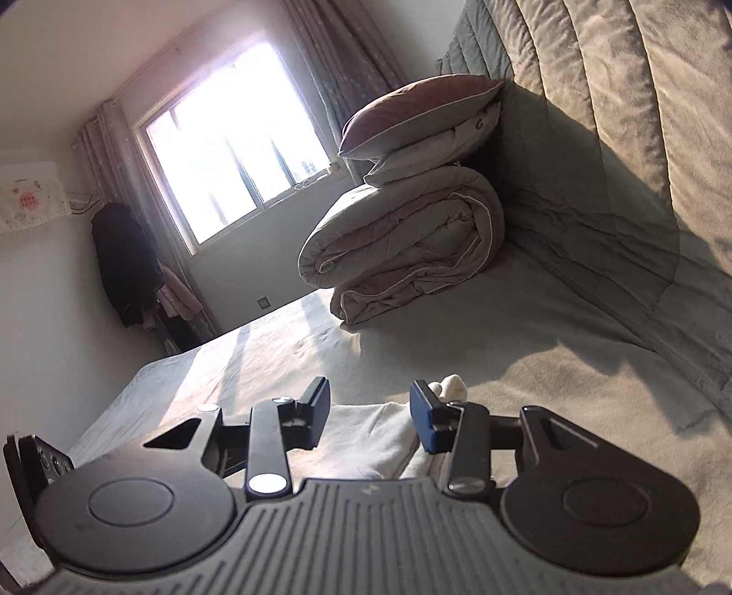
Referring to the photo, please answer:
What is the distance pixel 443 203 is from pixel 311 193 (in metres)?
1.771

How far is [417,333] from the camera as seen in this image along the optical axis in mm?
640

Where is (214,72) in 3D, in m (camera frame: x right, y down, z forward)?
(-1.216, -1.813, 2.093)

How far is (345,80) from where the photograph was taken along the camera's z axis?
1.881m

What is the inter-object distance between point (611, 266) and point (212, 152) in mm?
2764

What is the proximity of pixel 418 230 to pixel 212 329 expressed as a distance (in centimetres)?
226.8

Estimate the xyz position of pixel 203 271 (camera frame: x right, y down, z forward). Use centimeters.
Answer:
(-130.9, -21.1, 253.2)

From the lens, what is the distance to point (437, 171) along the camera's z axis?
28.32 inches

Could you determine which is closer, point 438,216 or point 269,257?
point 438,216

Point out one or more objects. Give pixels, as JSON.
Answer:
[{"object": "window", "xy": [233, 150]}, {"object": "white cloth", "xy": [379, 439]}]

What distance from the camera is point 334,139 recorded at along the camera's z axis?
2.033 m

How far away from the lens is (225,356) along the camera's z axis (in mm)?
1169

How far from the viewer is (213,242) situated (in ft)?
8.092

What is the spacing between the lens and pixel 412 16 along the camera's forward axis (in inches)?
46.87

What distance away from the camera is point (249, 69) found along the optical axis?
2.130m

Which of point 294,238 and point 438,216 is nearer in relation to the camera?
point 438,216

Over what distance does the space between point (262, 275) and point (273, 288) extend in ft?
0.422
